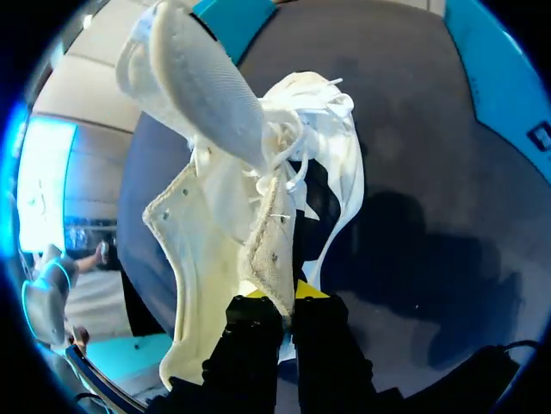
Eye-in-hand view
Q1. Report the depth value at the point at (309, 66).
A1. around 20.2 cm

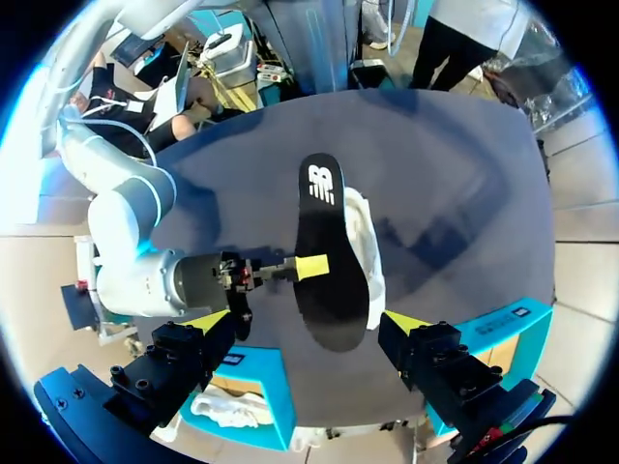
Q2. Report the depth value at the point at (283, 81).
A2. around 90.3 cm

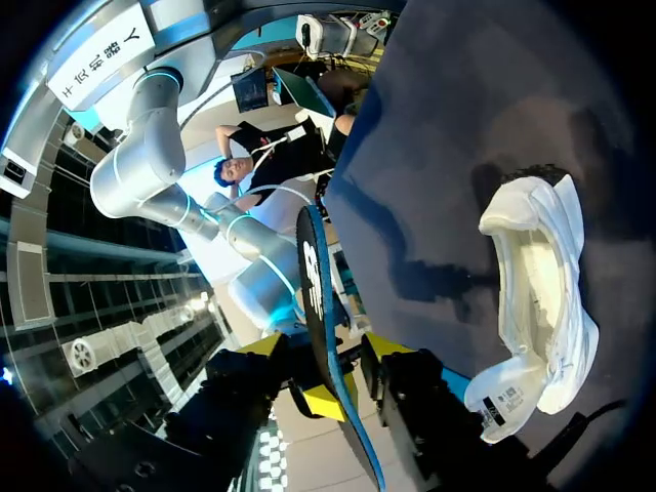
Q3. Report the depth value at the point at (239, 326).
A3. around 217.7 cm

